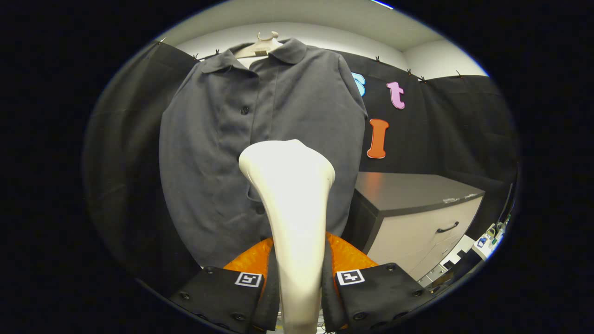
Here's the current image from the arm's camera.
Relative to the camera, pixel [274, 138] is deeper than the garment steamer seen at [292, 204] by 5.9 inches.
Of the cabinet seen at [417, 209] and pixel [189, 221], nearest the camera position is the cabinet seen at [417, 209].
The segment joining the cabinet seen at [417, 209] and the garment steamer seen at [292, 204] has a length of 10.4 inches.
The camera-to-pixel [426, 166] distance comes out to 43.4 inches.
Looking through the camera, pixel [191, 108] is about 9.6 inches away.
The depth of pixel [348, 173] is 10.7 inches.
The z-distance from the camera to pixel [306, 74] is 10.4 inches.
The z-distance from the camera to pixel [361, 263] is 3.1 inches.
